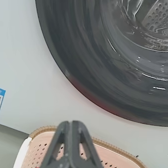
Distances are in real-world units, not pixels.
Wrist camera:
dist the spot at pixel column 13, row 39 to the spot at pixel column 101, row 93?
roughly 19.9 centimetres
Would the spot at pixel column 139, row 98 be more than 30 centimetres from the camera in this shot? True or false?
true
the depth at the spot at pixel column 13, row 39?
roughly 47.6 centimetres
What's the depth to the spot at pixel column 118, row 98?
roughly 49.1 centimetres
Is the spot at pixel column 111, row 14 less than 20 centimetres away from where the picture was taken? True or false?
false
